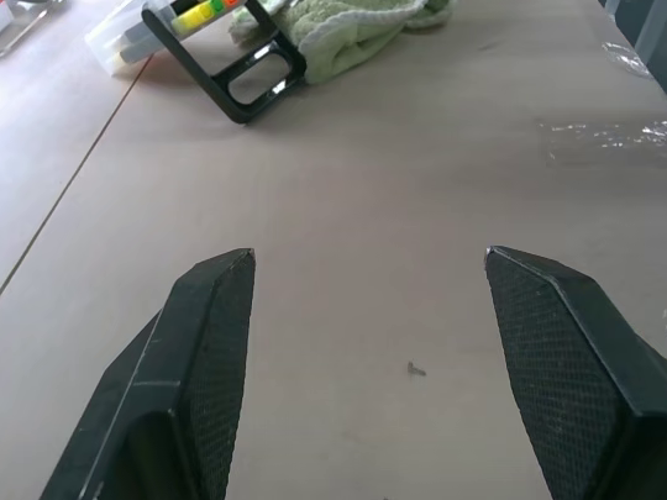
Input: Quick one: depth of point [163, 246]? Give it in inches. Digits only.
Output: 10.1
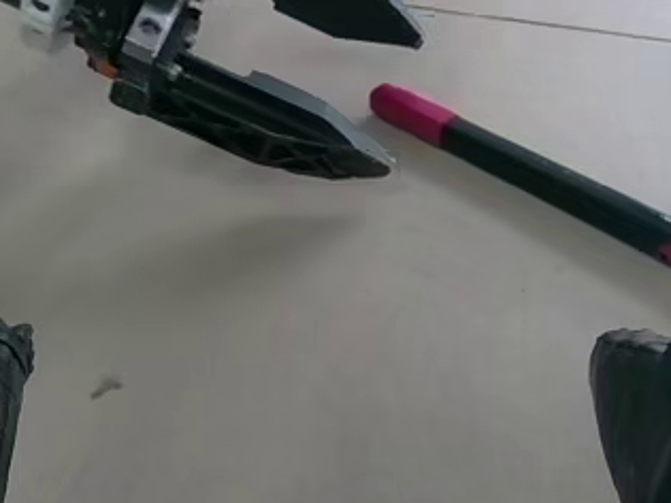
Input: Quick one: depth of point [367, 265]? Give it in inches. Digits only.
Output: 9.6
